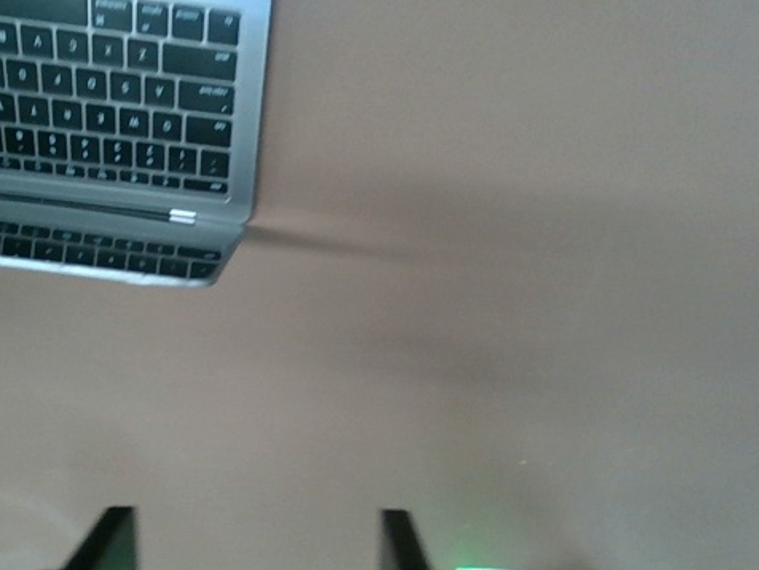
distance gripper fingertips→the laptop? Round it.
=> 29 cm, roughly.
